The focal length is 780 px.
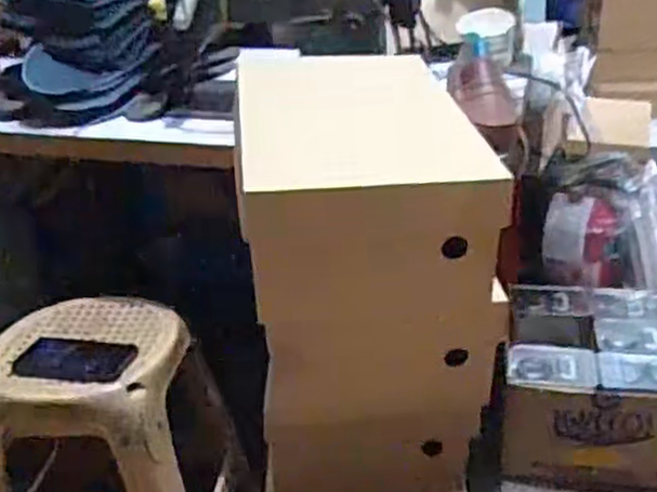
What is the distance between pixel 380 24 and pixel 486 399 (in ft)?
1.95

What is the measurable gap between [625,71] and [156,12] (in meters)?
1.74

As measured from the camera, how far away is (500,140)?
3.457ft

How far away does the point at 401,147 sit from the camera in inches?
25.59

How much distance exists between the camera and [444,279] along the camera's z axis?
64.2 centimetres

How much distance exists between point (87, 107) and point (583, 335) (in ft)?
3.25

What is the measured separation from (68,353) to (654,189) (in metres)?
1.26

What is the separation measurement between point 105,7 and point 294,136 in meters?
0.69

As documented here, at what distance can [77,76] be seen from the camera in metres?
1.21

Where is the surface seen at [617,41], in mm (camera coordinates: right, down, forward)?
(898, -635, 2386)

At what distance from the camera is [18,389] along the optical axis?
1.05 meters

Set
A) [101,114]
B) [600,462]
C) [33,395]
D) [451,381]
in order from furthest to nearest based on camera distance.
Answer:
[600,462], [101,114], [33,395], [451,381]

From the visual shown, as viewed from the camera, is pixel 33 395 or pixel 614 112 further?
pixel 614 112

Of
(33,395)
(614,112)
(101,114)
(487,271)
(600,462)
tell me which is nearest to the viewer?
(487,271)

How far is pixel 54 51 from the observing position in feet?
3.99

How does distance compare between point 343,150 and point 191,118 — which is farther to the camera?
point 191,118

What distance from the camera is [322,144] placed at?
0.66 metres

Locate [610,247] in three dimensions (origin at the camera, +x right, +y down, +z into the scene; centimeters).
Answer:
(56.6, 0.2, 153.4)

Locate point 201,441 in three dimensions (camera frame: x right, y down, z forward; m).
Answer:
(-0.215, 0.335, 1.343)

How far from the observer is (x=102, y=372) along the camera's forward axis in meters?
1.10

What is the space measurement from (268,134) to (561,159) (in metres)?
1.00

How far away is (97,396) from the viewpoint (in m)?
1.05

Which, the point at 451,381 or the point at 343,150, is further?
the point at 451,381
